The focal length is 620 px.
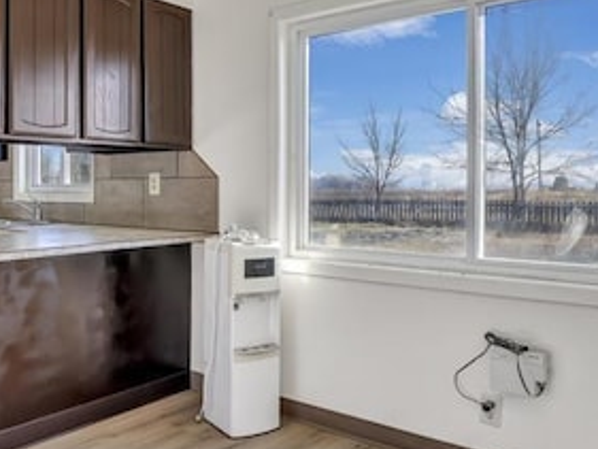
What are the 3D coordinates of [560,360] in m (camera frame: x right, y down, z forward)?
(0.98, 0.52, 2.51)

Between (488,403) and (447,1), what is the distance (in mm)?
1726

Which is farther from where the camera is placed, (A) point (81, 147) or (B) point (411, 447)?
(A) point (81, 147)

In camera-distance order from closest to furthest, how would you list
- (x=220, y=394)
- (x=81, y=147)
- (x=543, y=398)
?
(x=543, y=398)
(x=220, y=394)
(x=81, y=147)

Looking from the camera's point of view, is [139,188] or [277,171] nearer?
[277,171]

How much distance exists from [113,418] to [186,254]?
985 mm

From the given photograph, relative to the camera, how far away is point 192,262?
3621mm

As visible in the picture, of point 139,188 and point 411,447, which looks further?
point 139,188

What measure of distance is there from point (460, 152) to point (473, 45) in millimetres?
462

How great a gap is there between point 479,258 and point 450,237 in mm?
172

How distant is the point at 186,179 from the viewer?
3.60 metres

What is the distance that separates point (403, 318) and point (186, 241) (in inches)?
48.7

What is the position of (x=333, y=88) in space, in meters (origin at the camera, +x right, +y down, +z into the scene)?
(0.16, -0.70, 3.17)

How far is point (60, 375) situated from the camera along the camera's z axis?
2.93m

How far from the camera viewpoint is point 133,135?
330 cm

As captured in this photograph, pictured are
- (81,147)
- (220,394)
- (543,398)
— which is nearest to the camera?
(543,398)

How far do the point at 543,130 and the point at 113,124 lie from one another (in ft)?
6.79

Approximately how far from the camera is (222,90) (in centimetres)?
346

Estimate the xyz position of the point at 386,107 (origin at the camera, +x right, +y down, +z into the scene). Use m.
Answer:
(0.41, -0.57, 3.03)

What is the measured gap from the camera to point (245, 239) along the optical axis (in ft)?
10.1

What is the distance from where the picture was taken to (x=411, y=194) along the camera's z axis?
2.97m

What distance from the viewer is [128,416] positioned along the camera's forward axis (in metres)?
3.19

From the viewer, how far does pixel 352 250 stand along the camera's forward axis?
10.2 feet
